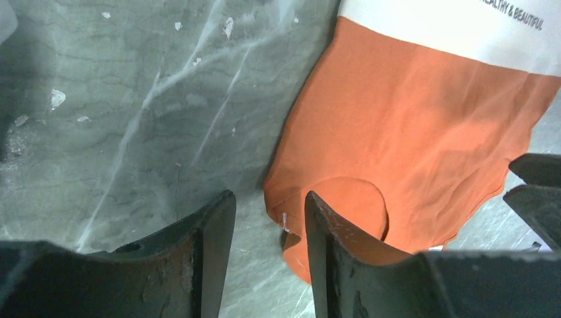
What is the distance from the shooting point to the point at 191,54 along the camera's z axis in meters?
0.113

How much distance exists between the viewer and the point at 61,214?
11.5 centimetres

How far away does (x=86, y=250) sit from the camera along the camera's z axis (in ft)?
0.414

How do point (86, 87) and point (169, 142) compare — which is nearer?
point (86, 87)

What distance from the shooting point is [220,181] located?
14.6cm

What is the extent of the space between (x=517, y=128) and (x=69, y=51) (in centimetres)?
38.3

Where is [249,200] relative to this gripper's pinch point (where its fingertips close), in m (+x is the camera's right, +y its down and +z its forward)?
(-0.011, 0.005, 0.011)

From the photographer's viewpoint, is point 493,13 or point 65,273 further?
point 493,13

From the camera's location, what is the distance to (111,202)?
0.402 feet

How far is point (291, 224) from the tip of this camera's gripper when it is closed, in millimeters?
24

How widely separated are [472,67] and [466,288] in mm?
233

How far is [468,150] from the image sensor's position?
0.851 ft

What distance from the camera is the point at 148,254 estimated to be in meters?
0.067

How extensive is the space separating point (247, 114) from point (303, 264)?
127 millimetres

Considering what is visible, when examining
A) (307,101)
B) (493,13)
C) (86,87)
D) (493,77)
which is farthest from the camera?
(493,77)

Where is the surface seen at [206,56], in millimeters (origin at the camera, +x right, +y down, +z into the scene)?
(-30, -43, 116)

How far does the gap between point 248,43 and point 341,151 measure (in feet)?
0.291

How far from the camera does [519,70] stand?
0.249 meters

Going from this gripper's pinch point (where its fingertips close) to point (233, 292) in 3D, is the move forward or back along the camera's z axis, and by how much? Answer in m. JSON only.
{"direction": "forward", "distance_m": 0.038}

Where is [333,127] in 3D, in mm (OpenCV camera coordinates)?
(31, -19, 167)

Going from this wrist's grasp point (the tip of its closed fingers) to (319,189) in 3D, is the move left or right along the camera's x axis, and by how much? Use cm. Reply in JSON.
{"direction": "right", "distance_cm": 3.2}

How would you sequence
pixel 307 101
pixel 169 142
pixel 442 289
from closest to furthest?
1. pixel 442 289
2. pixel 169 142
3. pixel 307 101

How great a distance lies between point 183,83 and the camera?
0.116m

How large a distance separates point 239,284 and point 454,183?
221mm

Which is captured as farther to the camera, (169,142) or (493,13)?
(493,13)

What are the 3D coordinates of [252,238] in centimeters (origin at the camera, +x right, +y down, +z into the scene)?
(-1.7, 4.7, 17.5)

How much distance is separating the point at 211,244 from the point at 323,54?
0.340 feet
